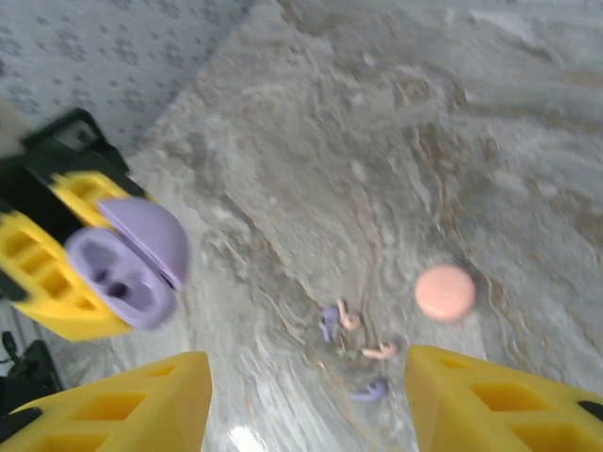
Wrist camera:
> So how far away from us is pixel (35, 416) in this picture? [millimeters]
Its depth is about 62 millimeters.
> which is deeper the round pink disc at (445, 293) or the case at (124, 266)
The more distant is the round pink disc.
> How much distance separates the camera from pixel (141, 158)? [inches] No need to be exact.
The depth is 26 inches.
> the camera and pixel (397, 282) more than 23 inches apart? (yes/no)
No
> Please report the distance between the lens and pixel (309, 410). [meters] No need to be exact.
It's 0.34 meters away.
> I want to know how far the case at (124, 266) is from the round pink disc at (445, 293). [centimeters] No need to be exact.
I'd say 25 centimeters.
